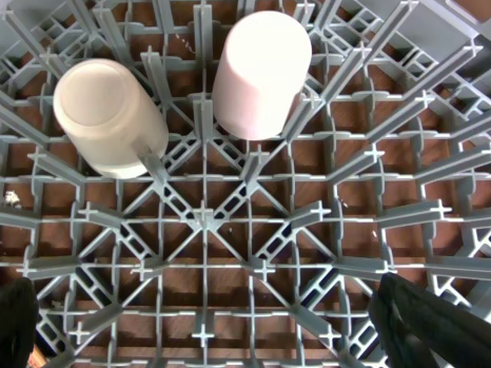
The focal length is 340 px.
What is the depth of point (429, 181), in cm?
28.2
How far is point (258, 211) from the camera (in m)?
0.303
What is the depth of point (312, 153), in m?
0.313
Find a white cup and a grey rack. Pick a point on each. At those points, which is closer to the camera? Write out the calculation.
White cup: pixel (113, 113), depth ≈ 21.8 cm
Grey rack: pixel (202, 220), depth ≈ 28.0 cm
Comparison: 21.8 < 28.0
Closer: white cup
